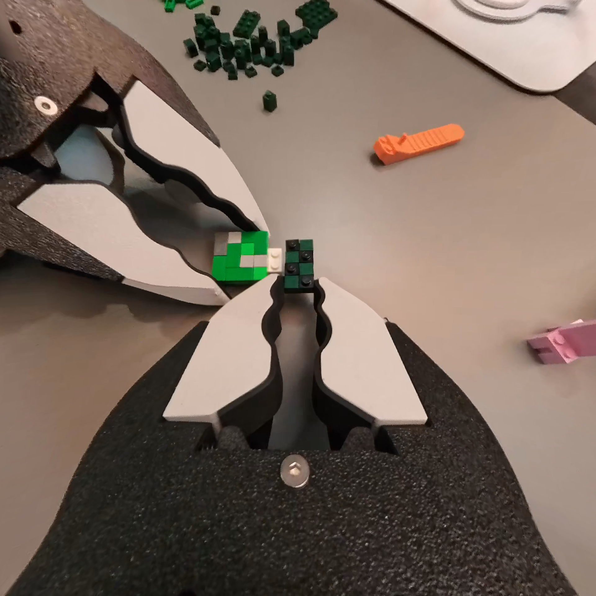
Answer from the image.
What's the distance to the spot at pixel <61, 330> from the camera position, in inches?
Around 5.9in
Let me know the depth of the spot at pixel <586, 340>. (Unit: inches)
Around 5.0in
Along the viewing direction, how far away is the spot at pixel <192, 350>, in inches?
Around 3.2in
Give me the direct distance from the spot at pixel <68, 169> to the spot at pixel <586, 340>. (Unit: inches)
Around 10.5in
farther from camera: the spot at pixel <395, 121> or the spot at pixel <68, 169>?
The spot at pixel <395, 121>
